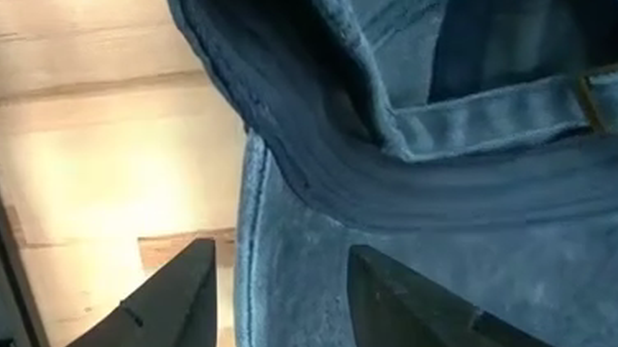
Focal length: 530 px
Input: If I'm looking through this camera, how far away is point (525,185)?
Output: 181 millimeters.
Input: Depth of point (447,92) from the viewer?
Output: 171 millimeters.
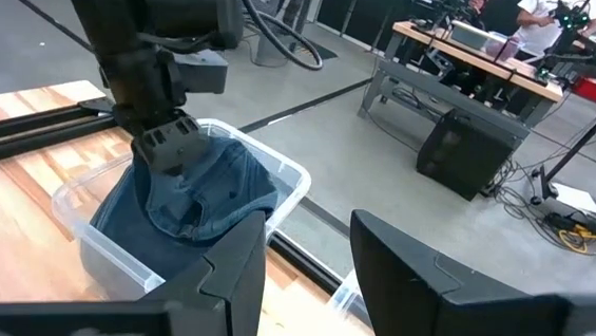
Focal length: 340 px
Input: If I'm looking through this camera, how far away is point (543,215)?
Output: 2695 millimeters.
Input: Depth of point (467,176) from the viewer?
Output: 2506 millimeters.
